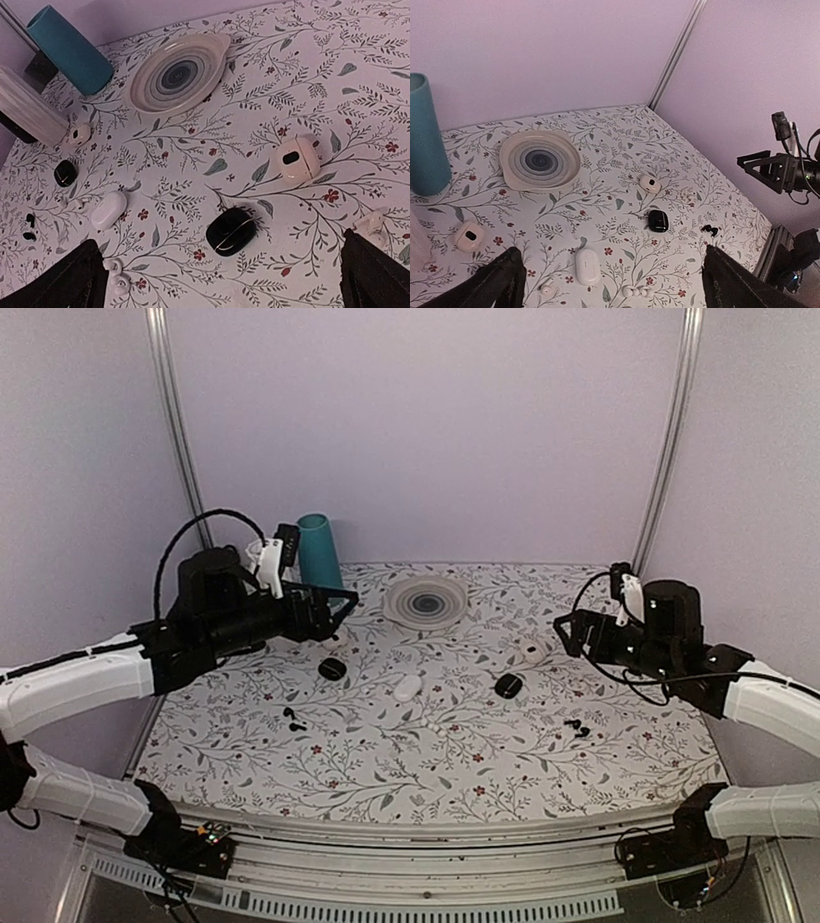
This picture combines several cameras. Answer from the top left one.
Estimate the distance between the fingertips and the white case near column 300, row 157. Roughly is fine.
It's 22 centimetres.
